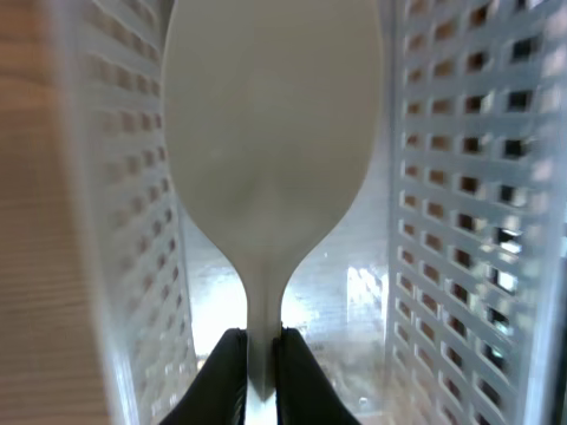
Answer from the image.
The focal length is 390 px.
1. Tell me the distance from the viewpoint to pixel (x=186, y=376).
19.6 cm
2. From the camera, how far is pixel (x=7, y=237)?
17.6 cm
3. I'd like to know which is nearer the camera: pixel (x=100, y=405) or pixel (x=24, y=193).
pixel (x=24, y=193)
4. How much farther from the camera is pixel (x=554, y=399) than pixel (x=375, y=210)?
3.6 cm
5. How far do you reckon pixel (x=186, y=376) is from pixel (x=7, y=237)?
11.2 cm
